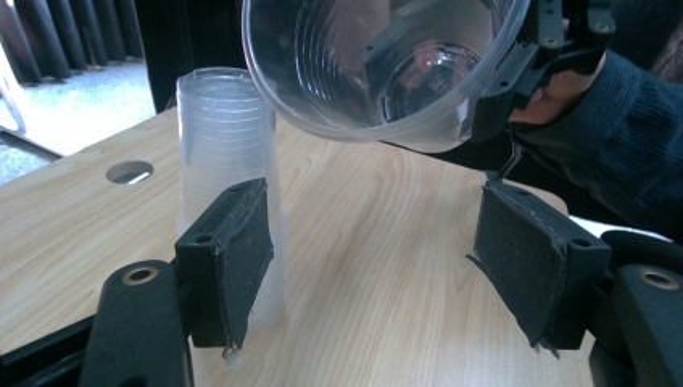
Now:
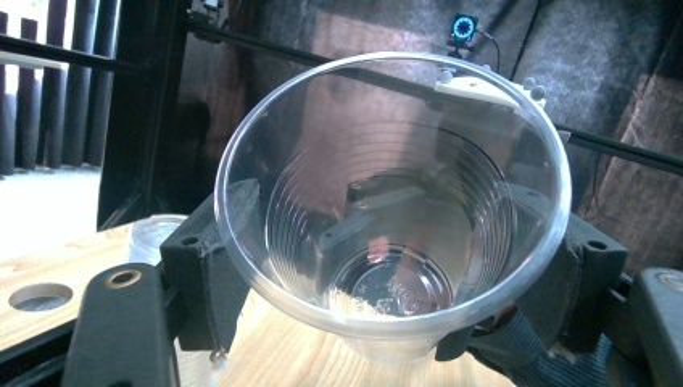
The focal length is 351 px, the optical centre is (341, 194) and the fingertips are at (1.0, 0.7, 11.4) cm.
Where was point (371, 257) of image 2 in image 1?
[420, 60]
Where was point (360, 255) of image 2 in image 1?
[405, 60]
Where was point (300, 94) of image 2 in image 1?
out of view
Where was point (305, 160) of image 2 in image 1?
out of view
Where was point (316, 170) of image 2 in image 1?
out of view
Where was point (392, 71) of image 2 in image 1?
out of view
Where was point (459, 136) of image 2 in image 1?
out of view
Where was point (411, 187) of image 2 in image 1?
out of view
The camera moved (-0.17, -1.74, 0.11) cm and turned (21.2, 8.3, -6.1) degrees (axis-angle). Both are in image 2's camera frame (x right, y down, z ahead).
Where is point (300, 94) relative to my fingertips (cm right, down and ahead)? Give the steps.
Match in image 1: out of view, so can't triangulate
Depth ≈ 10.2 cm
Right of the camera = (x - centre x) · depth / focal length = (300 - 341) · 10.2 / 351 = -1.2 cm
Down from the camera = (y - centre y) · depth / focal length = (94 - 194) · 10.2 / 351 = -2.9 cm
From the fingertips = (right, down, depth) - fingertips = (-1.2, -2.9, 10.2) - (1.0, 0.7, 11.4) = (-2.2, -3.6, -1.2) cm
Between the fingers? no
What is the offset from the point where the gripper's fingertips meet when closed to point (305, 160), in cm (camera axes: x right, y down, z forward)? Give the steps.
Match in image 1: out of view, so can't triangulate
Depth ≈ 12.3 cm
Right of the camera = (x - centre x) · depth / focal length = (305 - 341) · 12.3 / 351 = -1.3 cm
Down from the camera = (y - centre y) · depth / focal length = (160 - 194) · 12.3 / 351 = -1.2 cm
From the fingertips = (right, down, depth) - fingertips = (-1.3, -1.2, 12.3) - (1.0, 0.7, 11.4) = (-2.3, -1.9, 0.9) cm
Between the fingers? maybe
